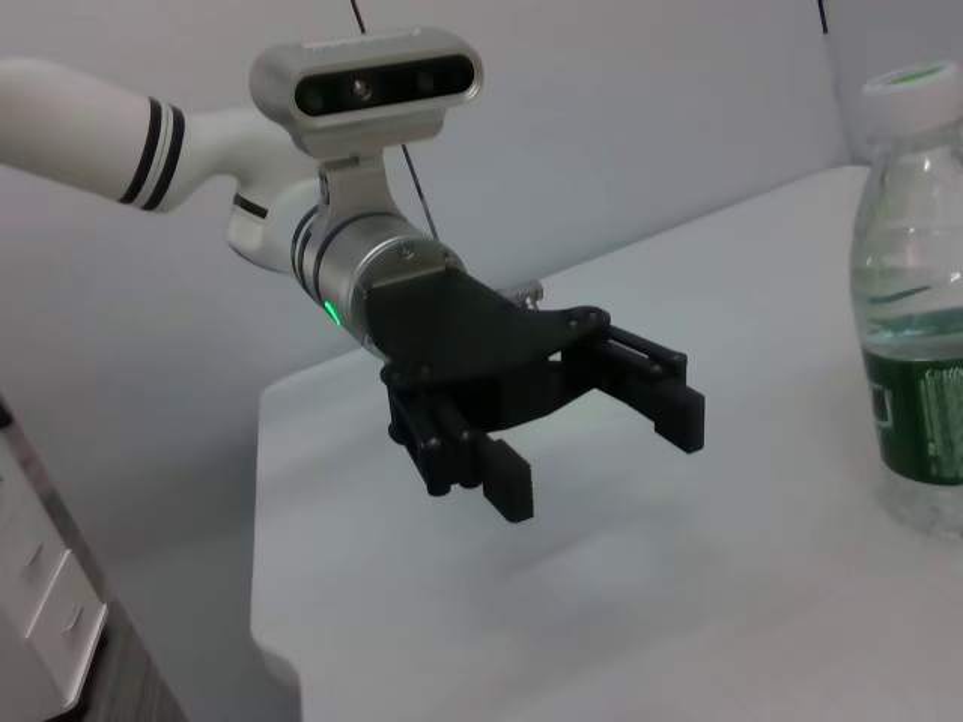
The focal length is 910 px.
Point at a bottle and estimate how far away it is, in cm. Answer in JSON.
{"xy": [920, 300], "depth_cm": 32.5}
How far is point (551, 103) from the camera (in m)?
0.794
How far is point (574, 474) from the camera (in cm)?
50.6
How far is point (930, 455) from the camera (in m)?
0.344
